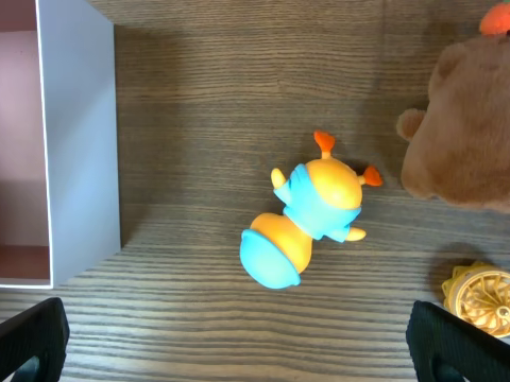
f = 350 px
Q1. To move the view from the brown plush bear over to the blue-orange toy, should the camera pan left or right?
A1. left

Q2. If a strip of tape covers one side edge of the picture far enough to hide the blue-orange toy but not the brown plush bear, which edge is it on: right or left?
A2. left

